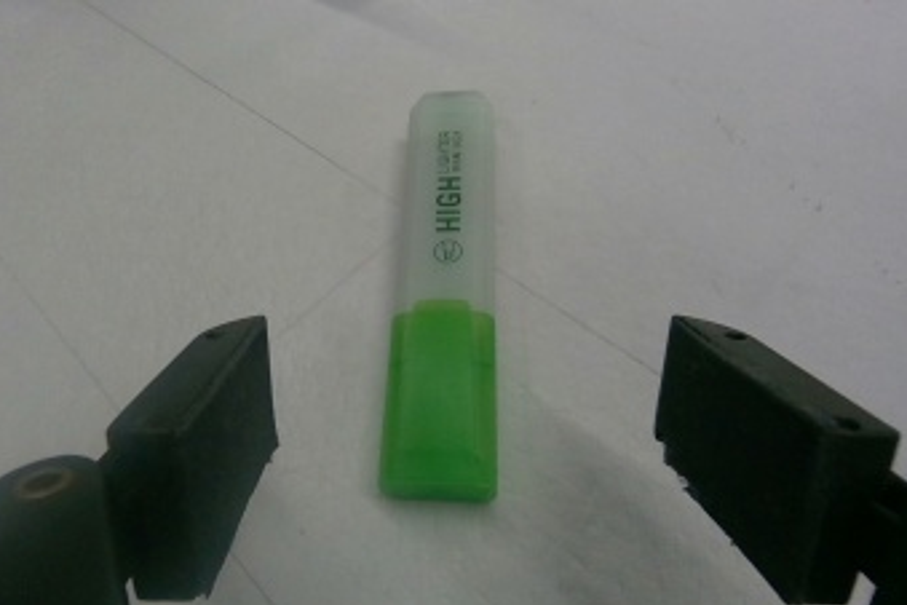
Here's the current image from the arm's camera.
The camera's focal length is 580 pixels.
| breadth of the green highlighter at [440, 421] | 2.1 centimetres |
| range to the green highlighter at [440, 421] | 11.7 centimetres |
